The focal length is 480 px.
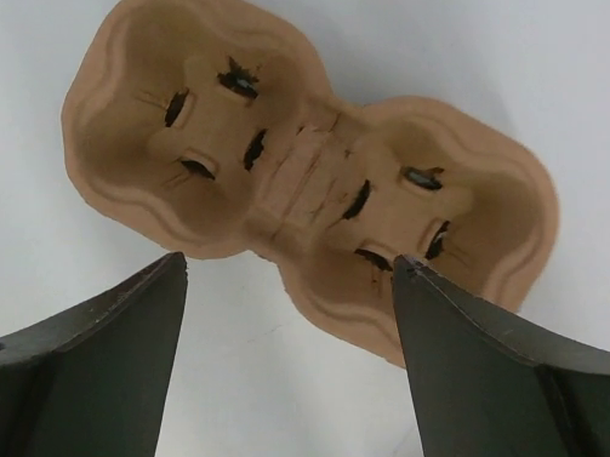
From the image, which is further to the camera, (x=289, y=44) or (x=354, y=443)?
(x=354, y=443)

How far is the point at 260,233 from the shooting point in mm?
205

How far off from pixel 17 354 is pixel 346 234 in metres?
0.168

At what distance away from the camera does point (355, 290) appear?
216mm

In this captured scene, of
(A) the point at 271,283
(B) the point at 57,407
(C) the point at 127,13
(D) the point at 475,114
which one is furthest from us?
(A) the point at 271,283

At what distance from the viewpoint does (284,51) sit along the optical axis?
19.6cm

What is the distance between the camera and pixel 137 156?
0.748 ft

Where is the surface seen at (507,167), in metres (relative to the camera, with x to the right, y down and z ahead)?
(0.083, -0.025, 0.195)

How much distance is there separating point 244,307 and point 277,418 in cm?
7.3

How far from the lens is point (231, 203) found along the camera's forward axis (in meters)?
0.223

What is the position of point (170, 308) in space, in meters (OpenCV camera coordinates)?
(-0.037, 0.022, 0.131)

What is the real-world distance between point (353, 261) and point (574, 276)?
0.428 feet

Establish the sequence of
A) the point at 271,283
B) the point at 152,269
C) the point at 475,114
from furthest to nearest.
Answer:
the point at 271,283, the point at 475,114, the point at 152,269

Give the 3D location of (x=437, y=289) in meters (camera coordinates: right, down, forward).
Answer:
(0.031, 0.014, 0.112)

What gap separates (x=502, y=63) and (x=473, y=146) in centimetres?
8.5

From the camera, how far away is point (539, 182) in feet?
0.637

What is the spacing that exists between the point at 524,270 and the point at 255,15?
6.04 inches

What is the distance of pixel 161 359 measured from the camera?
12.4 centimetres

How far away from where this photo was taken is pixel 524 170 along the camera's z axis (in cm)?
19.4

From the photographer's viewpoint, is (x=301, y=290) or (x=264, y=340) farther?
(x=264, y=340)

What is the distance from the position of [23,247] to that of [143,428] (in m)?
0.239

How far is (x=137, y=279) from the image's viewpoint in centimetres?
11.9

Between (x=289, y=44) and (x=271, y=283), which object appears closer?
(x=289, y=44)
